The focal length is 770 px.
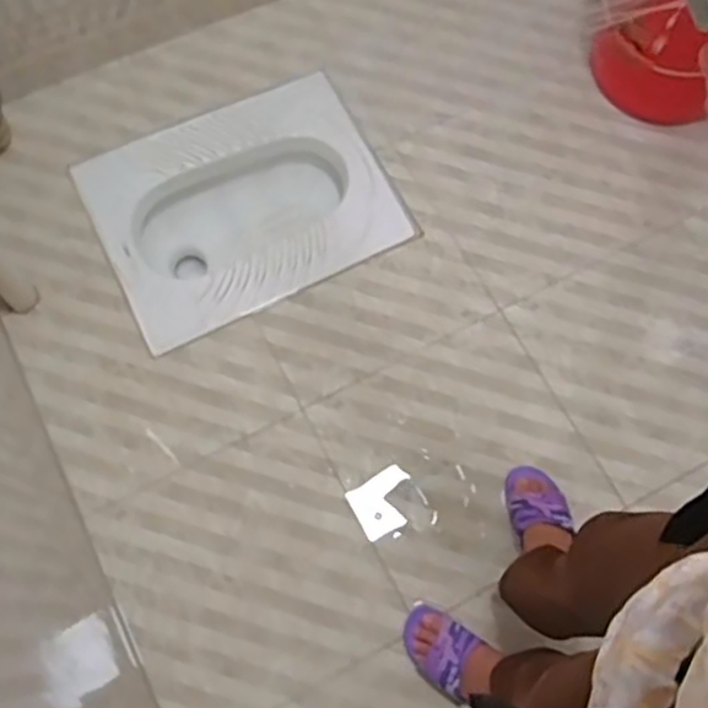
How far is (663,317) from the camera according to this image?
56.08 inches

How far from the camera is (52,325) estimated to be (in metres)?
1.408

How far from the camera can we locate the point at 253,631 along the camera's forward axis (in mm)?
1230

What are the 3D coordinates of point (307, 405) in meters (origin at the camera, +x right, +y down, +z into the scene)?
(-0.083, 0.091, 1.364)

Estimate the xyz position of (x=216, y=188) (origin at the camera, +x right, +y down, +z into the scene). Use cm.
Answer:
(-28.3, -34.1, 157.8)

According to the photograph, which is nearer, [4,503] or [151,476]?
[4,503]

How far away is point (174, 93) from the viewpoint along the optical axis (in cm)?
159.1

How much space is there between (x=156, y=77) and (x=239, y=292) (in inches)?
21.00

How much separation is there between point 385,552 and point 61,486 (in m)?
0.538

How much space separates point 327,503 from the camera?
1300mm

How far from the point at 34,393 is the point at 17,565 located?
20.84 inches

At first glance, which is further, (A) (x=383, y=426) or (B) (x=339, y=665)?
(A) (x=383, y=426)

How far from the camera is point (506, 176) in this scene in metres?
1.540

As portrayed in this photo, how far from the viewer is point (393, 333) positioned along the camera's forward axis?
1419mm

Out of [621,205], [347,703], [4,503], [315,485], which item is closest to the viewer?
[4,503]

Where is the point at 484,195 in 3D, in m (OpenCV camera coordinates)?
(0.255, -0.312, 1.519)

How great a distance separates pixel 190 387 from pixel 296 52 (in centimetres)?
76.7

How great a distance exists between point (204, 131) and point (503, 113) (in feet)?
2.023

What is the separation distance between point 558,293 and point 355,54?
0.682 m

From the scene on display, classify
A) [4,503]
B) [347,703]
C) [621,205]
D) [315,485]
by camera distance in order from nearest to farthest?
[4,503] → [347,703] → [315,485] → [621,205]

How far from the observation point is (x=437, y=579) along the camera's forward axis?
126.2cm

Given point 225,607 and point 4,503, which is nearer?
point 4,503

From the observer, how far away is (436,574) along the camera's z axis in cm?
126.4
